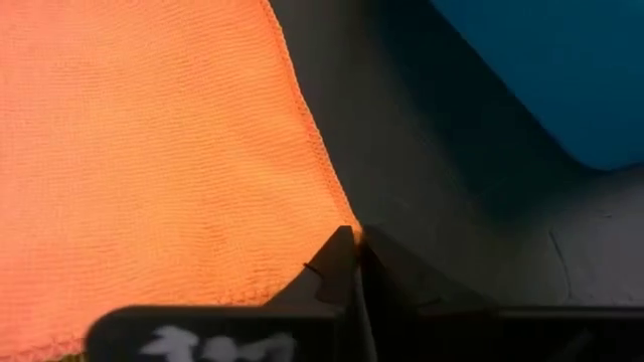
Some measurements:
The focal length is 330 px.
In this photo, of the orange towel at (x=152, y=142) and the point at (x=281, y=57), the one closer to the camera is the orange towel at (x=152, y=142).
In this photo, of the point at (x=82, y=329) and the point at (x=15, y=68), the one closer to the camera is the point at (x=82, y=329).
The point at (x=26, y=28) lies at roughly 5.5in from the camera.
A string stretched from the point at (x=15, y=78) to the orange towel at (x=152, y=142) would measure 2.4in.
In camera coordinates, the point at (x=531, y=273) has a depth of 5.1in.
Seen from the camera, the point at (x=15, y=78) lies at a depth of 5.1in.
